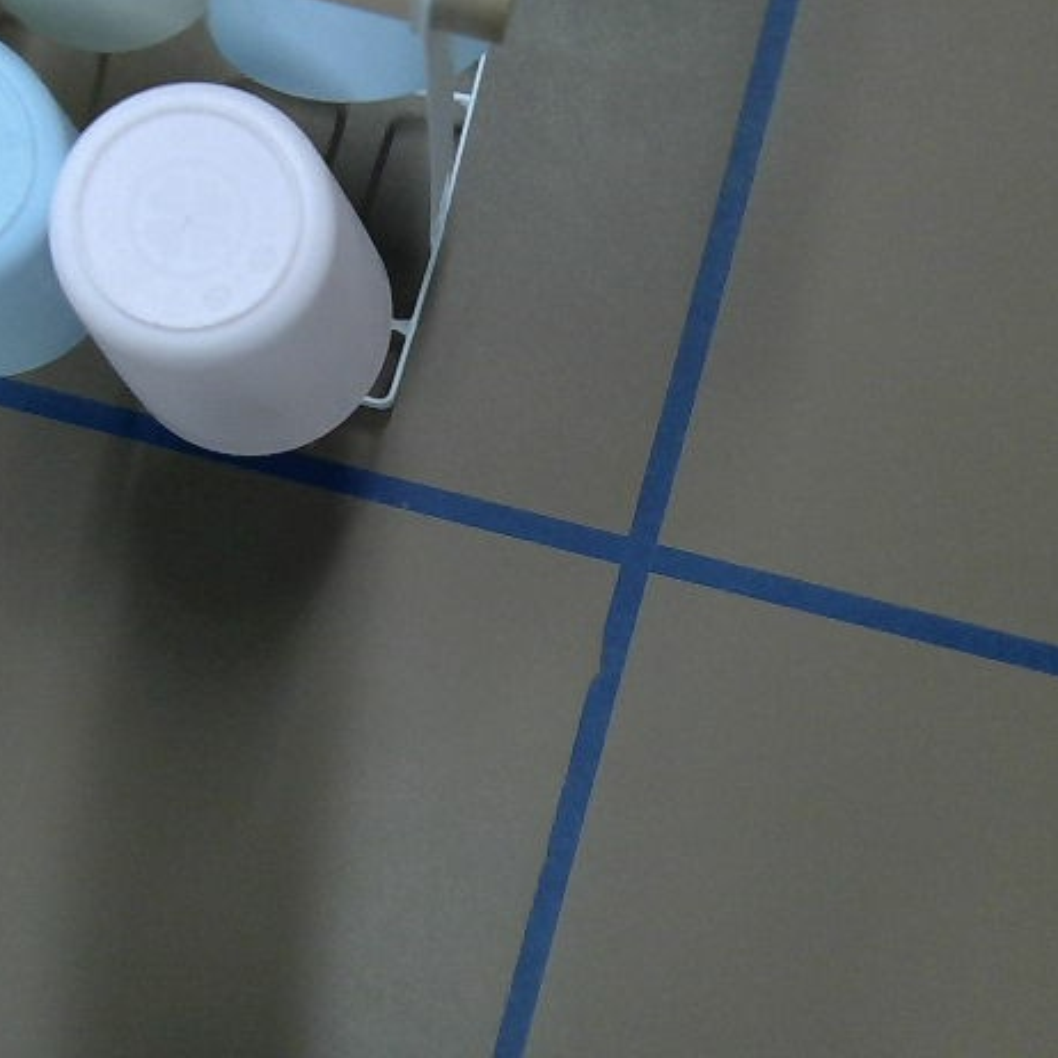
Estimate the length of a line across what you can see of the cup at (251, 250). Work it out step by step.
True span ≈ 5.7 cm
Opposite edges: (99, 346), (341, 194)
Span in the image = √((341 - 99)² + (346 - 194)²) = 286 px
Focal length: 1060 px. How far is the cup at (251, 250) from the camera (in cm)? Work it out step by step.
Distance from the camera = focal length × true span / span in the image = 1060 × 5.7 / 286 = 21.1 cm
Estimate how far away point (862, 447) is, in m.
0.359
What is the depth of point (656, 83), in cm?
36.1
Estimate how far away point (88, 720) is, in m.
0.367
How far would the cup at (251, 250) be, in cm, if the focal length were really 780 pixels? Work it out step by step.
Distance from the camera = focal length × true span / span in the image = 780 × 5.7 / 286 = 15.5 cm
